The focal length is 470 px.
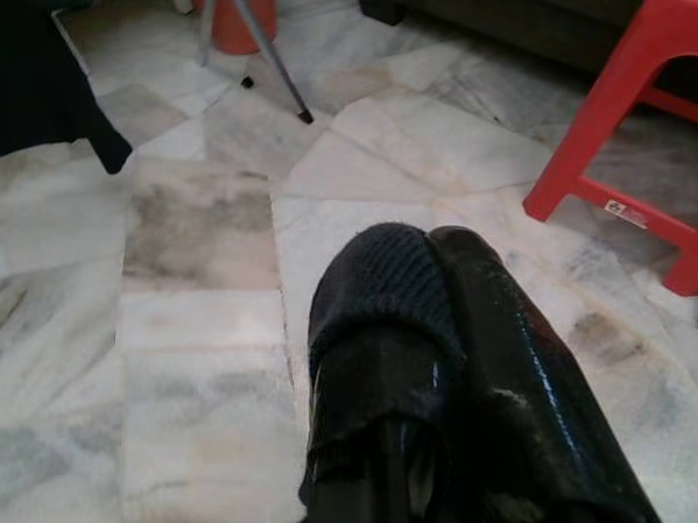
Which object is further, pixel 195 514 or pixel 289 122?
pixel 289 122

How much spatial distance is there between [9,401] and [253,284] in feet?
1.470

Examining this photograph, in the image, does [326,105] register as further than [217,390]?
Yes

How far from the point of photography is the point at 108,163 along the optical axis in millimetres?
867

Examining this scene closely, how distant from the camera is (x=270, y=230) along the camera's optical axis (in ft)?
3.114

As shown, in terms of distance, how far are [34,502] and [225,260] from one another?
48.0cm

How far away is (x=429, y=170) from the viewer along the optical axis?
40.11 inches

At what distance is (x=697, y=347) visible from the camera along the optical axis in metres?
0.795

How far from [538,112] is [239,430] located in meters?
0.948

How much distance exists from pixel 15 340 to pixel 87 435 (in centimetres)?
25.1

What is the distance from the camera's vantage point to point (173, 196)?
101.1 cm

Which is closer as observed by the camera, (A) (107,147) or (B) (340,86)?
(A) (107,147)

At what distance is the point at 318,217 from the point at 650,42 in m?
0.609

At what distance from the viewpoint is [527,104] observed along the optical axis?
1123 millimetres

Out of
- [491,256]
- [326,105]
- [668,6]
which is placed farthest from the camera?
[326,105]

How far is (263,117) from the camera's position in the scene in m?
1.144

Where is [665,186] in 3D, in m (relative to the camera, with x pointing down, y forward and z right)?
(-0.153, 0.964, 0.651)

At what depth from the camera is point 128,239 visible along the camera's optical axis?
95.3 centimetres

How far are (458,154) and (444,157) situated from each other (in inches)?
1.32

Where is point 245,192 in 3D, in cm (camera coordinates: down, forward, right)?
(-14.7, 100.8, -22.3)

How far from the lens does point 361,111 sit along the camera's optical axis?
3.737ft

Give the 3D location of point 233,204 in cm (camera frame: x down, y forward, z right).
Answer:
(-12.0, 99.1, -24.4)

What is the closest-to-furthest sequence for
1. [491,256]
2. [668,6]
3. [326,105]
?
[491,256] < [668,6] < [326,105]
